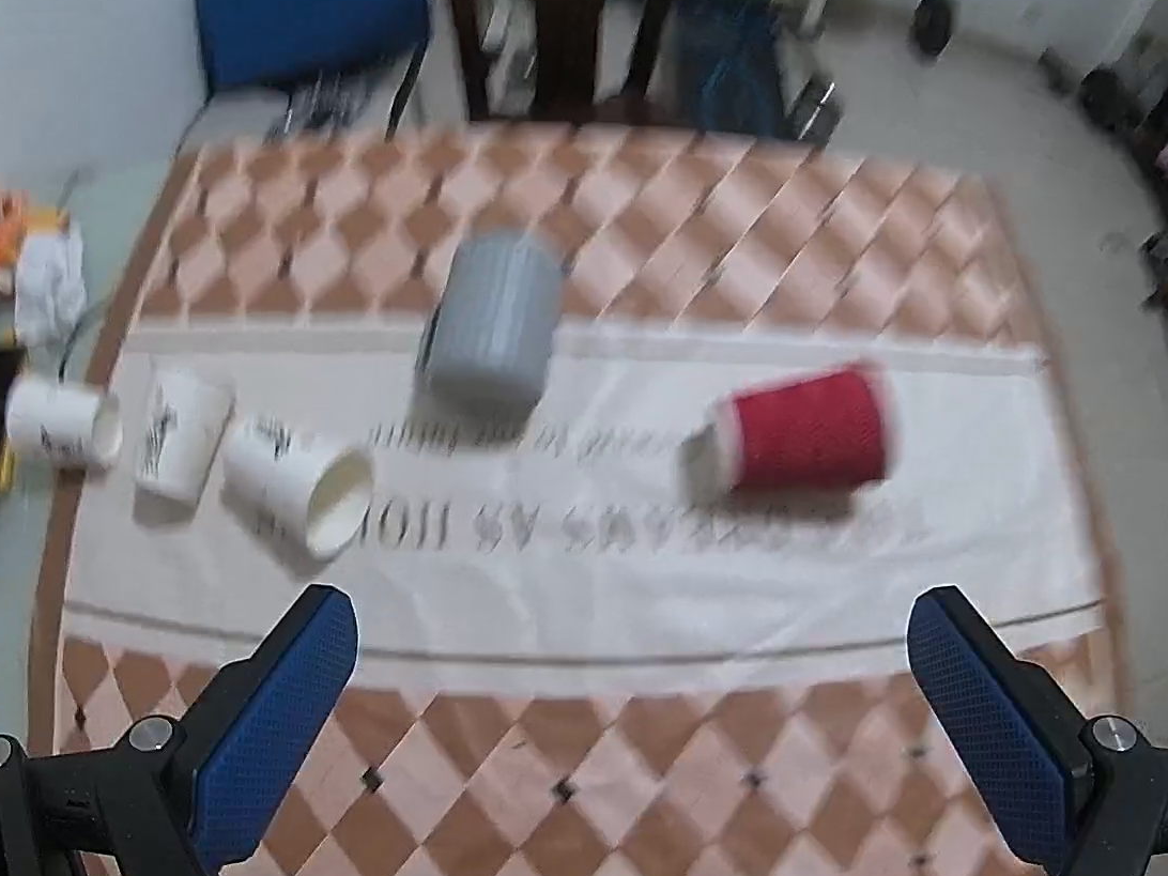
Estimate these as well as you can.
gripper opening for the grey mug:
79 mm
the grey mug end-to-end length:
121 mm
shallower of the white paper cup near x=307, y=485 and the black disc near x=937, y=16:
the white paper cup
